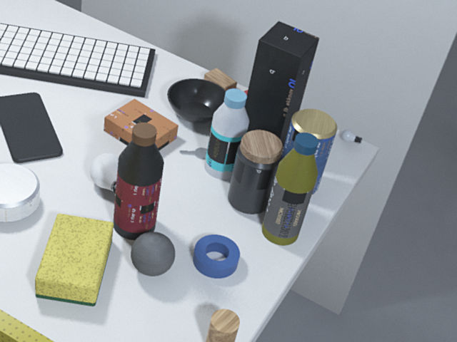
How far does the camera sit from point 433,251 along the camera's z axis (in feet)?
7.556

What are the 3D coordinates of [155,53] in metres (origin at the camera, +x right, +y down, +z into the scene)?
(-0.129, -0.208, 1.357)

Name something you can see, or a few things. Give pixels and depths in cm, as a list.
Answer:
- ball (153, 254): 94.9 cm
- bottle (226, 135): 108.6 cm

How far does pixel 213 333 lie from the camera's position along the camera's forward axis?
0.886 m

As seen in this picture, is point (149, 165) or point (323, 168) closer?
point (149, 165)

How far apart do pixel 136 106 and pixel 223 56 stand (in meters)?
0.623

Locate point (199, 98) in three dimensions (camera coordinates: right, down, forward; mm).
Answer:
(-48, -120, 1268)

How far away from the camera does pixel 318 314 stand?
6.748 feet

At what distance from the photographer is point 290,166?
981mm

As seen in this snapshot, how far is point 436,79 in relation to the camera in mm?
1547

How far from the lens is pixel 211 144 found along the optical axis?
1116mm

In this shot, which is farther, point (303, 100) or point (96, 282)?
point (303, 100)

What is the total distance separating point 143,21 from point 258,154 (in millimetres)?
917

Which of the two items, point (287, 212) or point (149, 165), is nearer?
point (149, 165)

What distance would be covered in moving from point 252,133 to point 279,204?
10.7 cm

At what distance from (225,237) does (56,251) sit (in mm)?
225

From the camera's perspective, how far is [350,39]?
159.2 cm

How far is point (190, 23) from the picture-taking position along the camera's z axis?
69.84 inches
